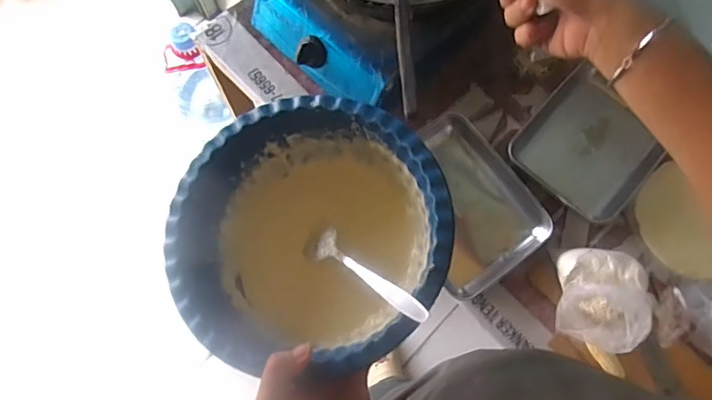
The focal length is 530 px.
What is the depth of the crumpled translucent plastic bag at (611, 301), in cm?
75.9
